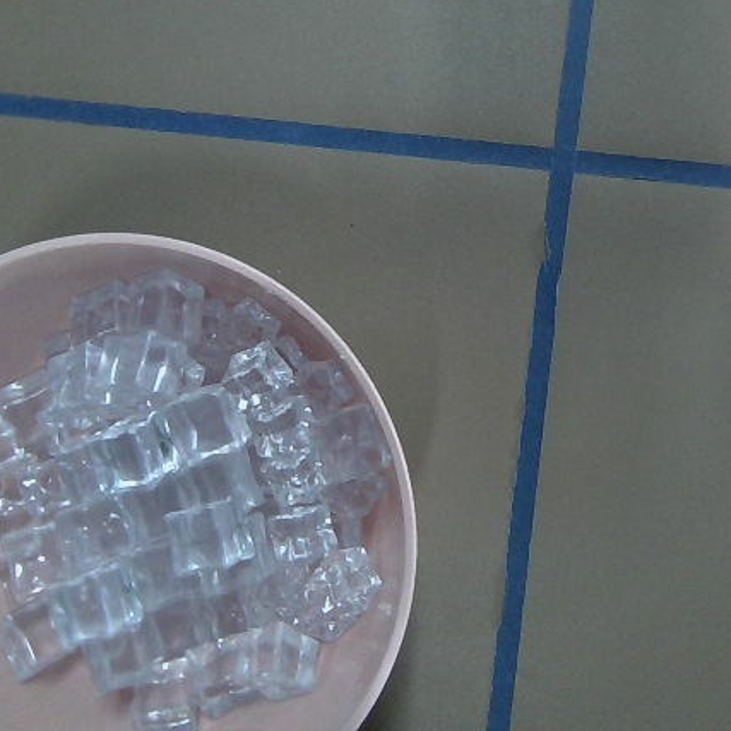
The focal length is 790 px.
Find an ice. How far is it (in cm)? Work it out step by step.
Position in the image: (29, 641)
Edge pixels: (14, 609), (45, 666)
Apparent size = √((45 - 14)² + (666 - 609)²) = 65 px
True size ≈ 2.5 cm
Depth = focal length × true size / apparent size = 790 × 2.5 / 65 = 30.4 cm
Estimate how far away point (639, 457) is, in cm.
34.6
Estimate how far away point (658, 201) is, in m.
0.35
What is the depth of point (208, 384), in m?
0.30
